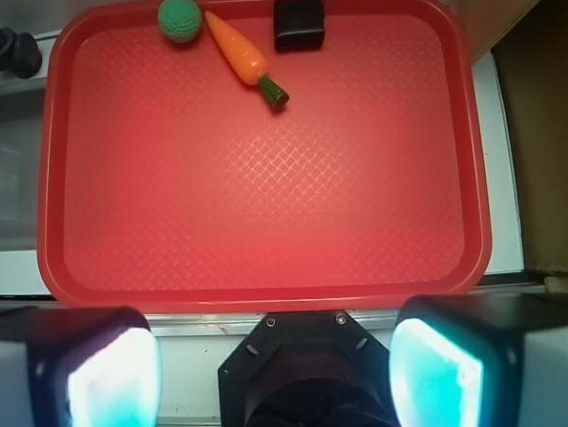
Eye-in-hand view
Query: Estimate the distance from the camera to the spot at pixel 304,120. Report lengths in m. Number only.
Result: 0.309
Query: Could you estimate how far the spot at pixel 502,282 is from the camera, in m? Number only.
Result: 0.314
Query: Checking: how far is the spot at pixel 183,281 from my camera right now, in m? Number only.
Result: 0.290
